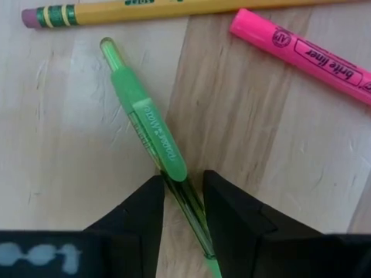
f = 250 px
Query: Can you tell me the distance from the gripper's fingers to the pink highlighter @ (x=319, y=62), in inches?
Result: Roughly 2.6 in.
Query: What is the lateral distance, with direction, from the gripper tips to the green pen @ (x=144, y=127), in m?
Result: For the green pen @ (x=144, y=127): 0.016 m left.
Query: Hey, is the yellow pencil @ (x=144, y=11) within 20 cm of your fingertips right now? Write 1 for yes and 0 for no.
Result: 1
